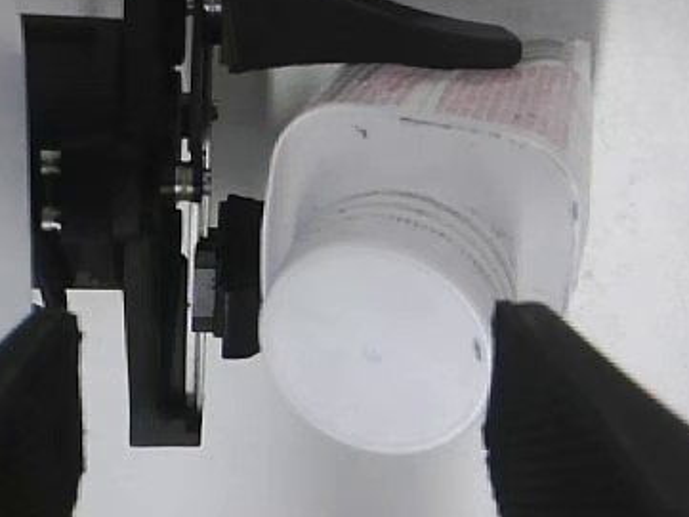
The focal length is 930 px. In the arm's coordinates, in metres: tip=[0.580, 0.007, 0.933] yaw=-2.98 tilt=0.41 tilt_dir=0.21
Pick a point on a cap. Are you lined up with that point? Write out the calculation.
Cap: at (371, 340)
Going straight down, the gripper lands at: (355, 271)
Error right in the image ≈ 0.003 m
Error up in the image ≈ -0.011 m
Image right, in the arm's axes = (cos(yaw), sin(yaw)) = (cos(-2.98), sin(-2.98)) = (-0.987, -0.161)
Image up, in the arm's axes = (-sin(yaw), cos(yaw)) = (0.161, -0.987)
Move = error right · image right + error up · image up = 0.003 · (-0.987, -0.161) + (-0.011) · (0.161, -0.987) = (-0.005, 0.010) m
New position = tip + move = (0.580, 0.007) + (-0.005, 0.010) = (0.575, 0.017) m
Distance to move = √((-0.005)² + 0.010²) = 0.011 m
Lined up (within 0.02 m)? 0.011 < 0.02, so yes
